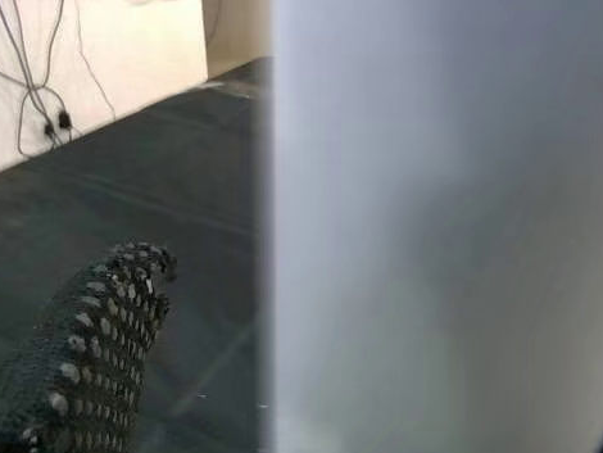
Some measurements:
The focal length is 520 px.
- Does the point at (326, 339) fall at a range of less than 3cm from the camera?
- no
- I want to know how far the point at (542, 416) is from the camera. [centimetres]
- 5.4cm
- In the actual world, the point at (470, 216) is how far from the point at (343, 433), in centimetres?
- 2.9cm
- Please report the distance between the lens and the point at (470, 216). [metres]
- 0.042m
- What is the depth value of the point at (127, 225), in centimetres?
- 44.1cm
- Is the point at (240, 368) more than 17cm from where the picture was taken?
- yes
